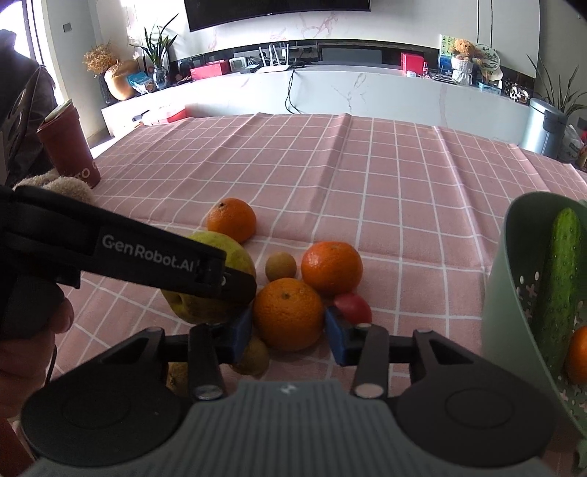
> Can you tell how far the spot at (435, 259) is from the camera? Use m.
0.208 metres or so.
> How far would I have to move to get from the spot at (479, 426) to the red fruit seen at (354, 306) in a straight line? Use m. Answer "n/a" if you can't see it.
Best guess: 0.125 metres.
> What is the Euclidean distance between the small brown round fruit seen at (280, 266) and the spot at (346, 277)? Use m. Answer "n/a" if you can't see it.
Roughly 0.052 metres.
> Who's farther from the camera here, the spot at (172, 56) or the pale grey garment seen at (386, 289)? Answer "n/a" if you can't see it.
n/a
> I'd like the distance from the camera to the spot at (435, 169). Use m.
The spot at (435, 169) sits about 0.306 metres away.
> Could you tell me how far apart the spot at (137, 46) and the pink checked cloth seen at (403, 219) really are? Use m. Answer "n/a" if you can't see it.
~2.372 metres
